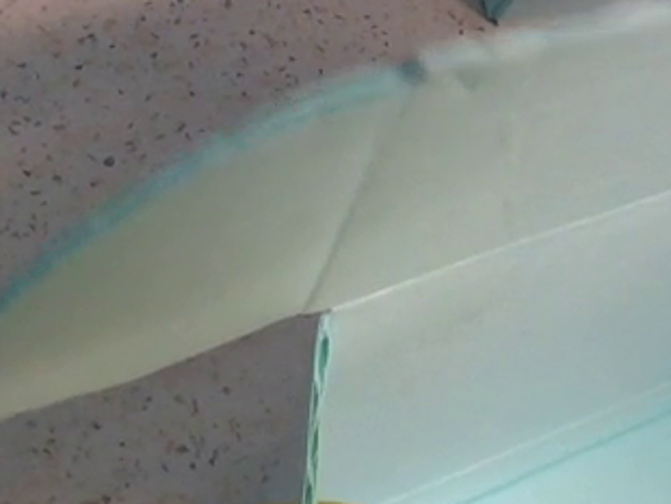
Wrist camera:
checking depth order, the spot at [362, 249] or the upright side wall at [572, 312] nearer the camera?
Answer:
spot at [362, 249]
Can you tell me which is farther away, the spot at [542, 338] or the spot at [217, 418]?
Answer:
spot at [217, 418]
Need depth of the spot at [317, 18] from the camera. I need it in millimetres. Digits only.
Answer:
282
